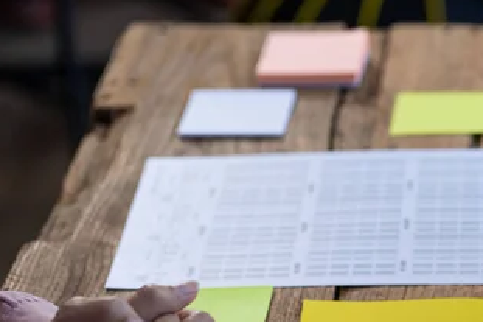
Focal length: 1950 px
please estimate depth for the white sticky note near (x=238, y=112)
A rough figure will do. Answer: Close to 134 cm.
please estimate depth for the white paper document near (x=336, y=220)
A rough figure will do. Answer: Close to 122 cm.
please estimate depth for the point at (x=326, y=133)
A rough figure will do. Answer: Close to 132 cm.
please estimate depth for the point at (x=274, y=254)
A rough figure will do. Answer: Close to 120 cm.
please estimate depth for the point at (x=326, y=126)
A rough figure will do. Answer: Close to 133 cm.
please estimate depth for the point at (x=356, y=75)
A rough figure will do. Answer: Close to 138 cm.
